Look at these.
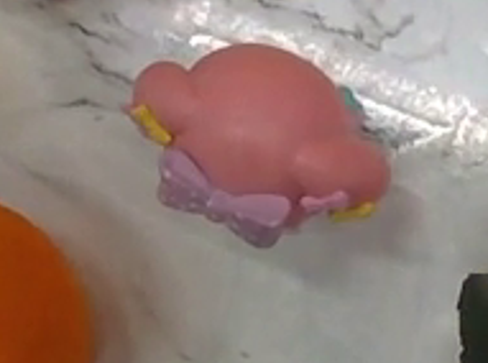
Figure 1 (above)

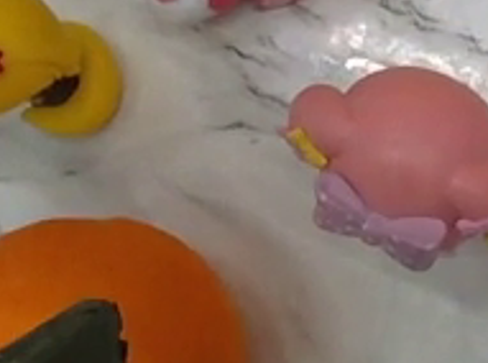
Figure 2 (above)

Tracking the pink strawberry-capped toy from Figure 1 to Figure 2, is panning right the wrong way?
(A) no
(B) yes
A
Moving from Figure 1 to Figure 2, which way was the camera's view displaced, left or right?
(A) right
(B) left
B
